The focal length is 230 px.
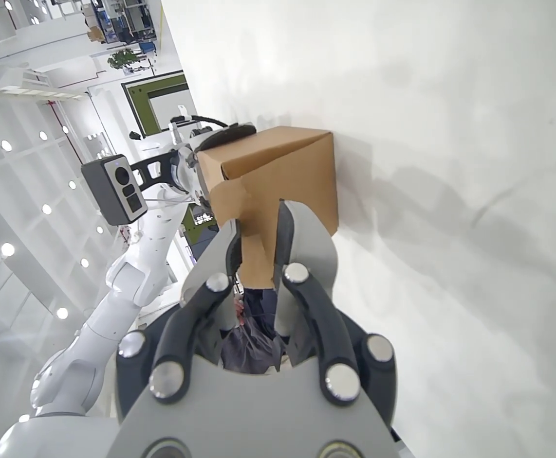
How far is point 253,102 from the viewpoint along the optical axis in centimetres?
24.3

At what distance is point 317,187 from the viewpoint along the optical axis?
161mm

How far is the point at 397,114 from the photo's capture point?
10.2 centimetres

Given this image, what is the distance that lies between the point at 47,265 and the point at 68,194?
83.33 inches

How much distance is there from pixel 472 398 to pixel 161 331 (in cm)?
17.3

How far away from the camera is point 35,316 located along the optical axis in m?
3.771

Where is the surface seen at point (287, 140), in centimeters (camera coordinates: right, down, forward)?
(0.5, -5.8, 14.9)

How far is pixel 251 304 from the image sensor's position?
3.320 feet

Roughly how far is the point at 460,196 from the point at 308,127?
114mm

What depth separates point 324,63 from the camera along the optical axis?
0.421ft

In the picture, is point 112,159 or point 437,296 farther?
point 112,159

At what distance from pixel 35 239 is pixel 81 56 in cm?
368.0

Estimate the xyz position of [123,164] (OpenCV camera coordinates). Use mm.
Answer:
(-153, -65, 214)

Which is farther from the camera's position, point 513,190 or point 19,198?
point 19,198

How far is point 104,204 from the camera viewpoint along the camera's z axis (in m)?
0.211

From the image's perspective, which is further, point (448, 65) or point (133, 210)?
point (133, 210)

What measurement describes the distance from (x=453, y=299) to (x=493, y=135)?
81 mm

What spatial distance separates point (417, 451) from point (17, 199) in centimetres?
635.5

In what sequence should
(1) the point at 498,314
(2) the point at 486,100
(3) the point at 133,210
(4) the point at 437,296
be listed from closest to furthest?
1. (2) the point at 486,100
2. (1) the point at 498,314
3. (4) the point at 437,296
4. (3) the point at 133,210

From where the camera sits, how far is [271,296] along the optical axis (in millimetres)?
837

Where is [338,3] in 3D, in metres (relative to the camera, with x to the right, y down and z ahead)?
(0.029, -0.108, 0.101)

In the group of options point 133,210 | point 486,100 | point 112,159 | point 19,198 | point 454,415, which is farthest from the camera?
point 19,198

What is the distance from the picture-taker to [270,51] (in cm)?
17.2
